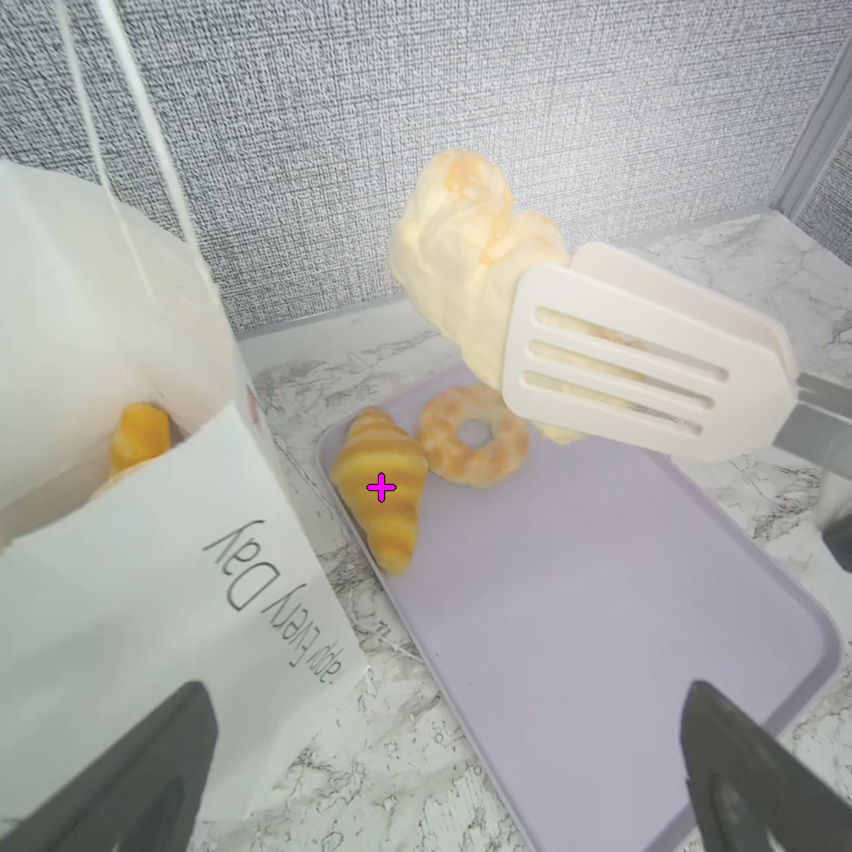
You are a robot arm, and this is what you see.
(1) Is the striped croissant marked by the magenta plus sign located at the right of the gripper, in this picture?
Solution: No.
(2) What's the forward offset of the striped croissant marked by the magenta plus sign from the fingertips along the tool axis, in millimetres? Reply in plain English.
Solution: That'd be 262 mm.
